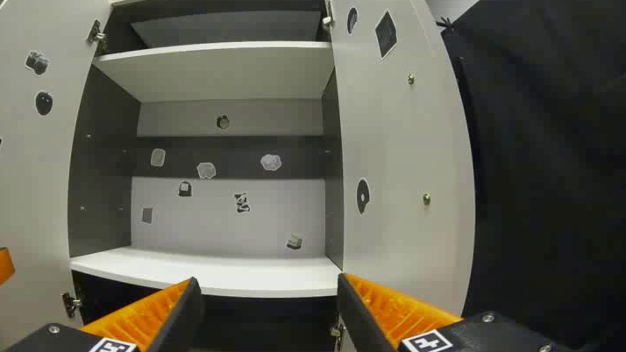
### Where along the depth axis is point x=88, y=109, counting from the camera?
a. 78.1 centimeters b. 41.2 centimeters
b. 41.2 centimeters

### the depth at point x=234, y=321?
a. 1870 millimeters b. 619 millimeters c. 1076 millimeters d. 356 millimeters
b. 619 millimeters

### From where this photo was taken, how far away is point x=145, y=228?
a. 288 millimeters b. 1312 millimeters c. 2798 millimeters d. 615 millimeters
d. 615 millimeters

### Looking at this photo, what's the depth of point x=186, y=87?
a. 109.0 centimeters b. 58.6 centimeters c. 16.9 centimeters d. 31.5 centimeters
b. 58.6 centimeters

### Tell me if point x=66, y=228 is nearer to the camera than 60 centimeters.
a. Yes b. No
a. Yes

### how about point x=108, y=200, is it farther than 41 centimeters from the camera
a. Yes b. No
a. Yes

